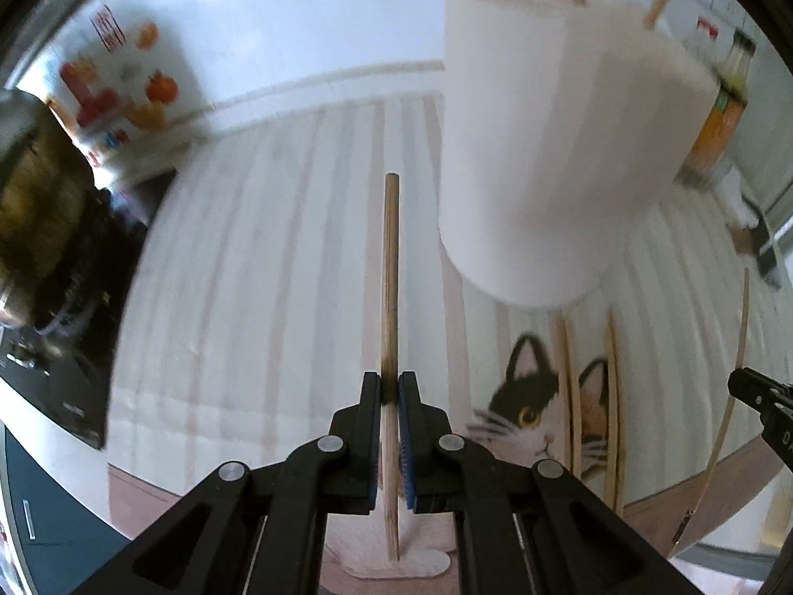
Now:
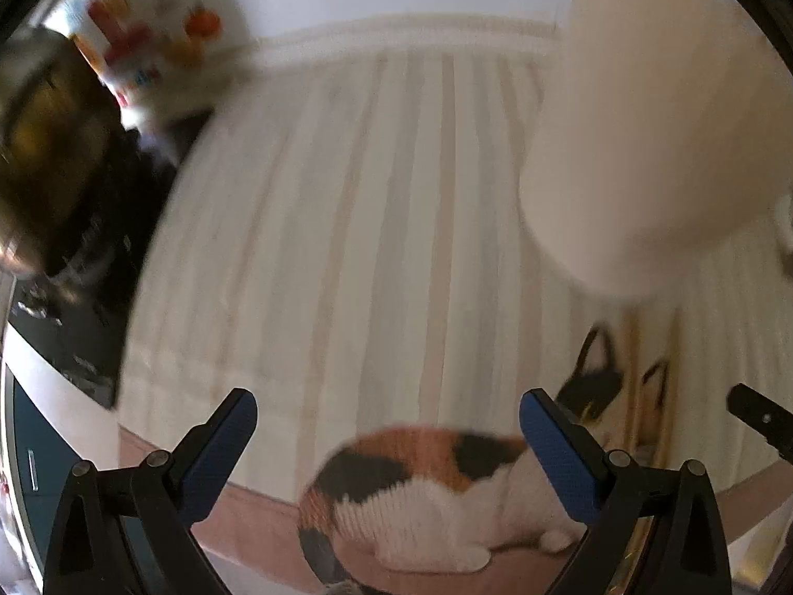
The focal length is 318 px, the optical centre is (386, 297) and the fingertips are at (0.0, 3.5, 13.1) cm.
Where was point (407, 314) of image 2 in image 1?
[344, 347]
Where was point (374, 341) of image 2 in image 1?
[318, 373]
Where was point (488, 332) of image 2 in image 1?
[419, 355]
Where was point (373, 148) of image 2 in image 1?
[313, 199]
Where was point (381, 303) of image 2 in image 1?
[322, 339]
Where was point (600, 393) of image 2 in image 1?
[534, 398]
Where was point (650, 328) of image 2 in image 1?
[582, 329]
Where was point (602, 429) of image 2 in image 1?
[542, 431]
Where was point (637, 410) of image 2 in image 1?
[577, 410]
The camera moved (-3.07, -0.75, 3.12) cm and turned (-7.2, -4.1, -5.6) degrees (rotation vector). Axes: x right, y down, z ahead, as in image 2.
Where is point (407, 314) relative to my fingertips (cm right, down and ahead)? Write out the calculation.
In image 1: (344, 347)
Lens distortion: small
Without the rotation = (344, 347) rotated by (7.2, 4.1, 5.6) degrees = (365, 303)
Disparity in x = 365 - 407 = -42 px
Pixels from centre = 365 - 386 = -21 px
Depth = (focal length * move right - pixels from centre * move ahead) / disparity = (318 * (-3.07) - (-21) * 3.12) / (-42) = (-976.26 - (-65.52)) / (-42) = -910.74 / (-42) = 21.7 cm
Right of the camera = (x - centre x) * depth / focal length = (407 - 386) * 21.7 / 318 = 1.4 cm
Down from the camera = (y - centre y) * depth / focal length = (314 - 297) * 21.7 / 318 = 1.2 cm
Offset = (right, down, depth) - fingertips = (1.4, 1.2, 21.7) - (0.0, 3.5, 13.1) = (1.4, -2.3, 8.6) cm
Between the fingers? no
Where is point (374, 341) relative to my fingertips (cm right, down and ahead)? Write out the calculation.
In image 1: (318, 373)
Lens distortion: too large to triangulate
Depth: about 21.2 cm
Right of the camera = (x - centre x) * depth / focal length = (374 - 386) * 21.2 / 318 = -0.8 cm
Down from the camera = (y - centre y) * depth / focal length = (341 - 297) * 21.2 / 318 = 2.9 cm
Offset = (right, down, depth) - fingertips = (-0.8, 2.9, 21.2) - (0.0, 3.5, 13.1) = (-0.8, -0.6, 8.1) cm
Between the fingers? no
